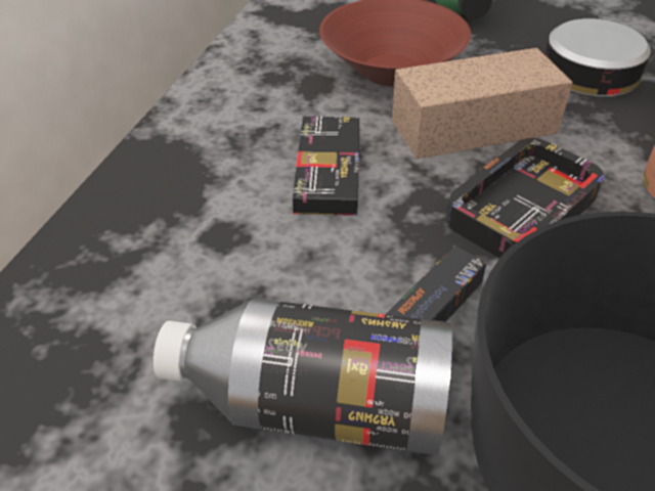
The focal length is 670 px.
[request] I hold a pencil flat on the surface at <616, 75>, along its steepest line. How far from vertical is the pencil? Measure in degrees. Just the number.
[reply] 0
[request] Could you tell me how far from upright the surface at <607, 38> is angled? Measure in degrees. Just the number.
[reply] 90
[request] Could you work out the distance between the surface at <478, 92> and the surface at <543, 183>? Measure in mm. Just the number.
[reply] 83
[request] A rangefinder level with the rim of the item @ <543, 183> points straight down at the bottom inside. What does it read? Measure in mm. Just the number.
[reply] 12
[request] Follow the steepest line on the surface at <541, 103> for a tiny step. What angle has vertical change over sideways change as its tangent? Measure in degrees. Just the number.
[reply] 90
